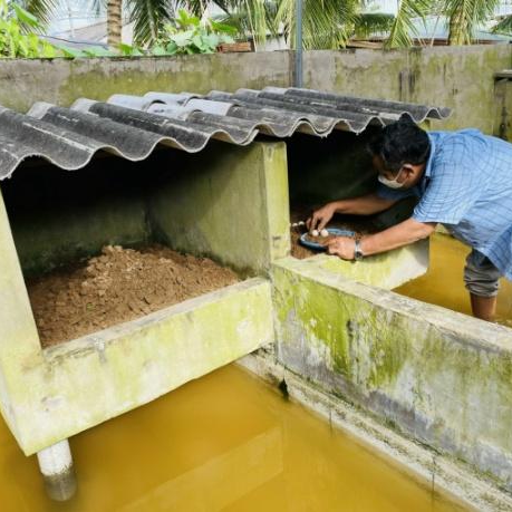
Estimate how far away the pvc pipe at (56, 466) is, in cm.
312.9
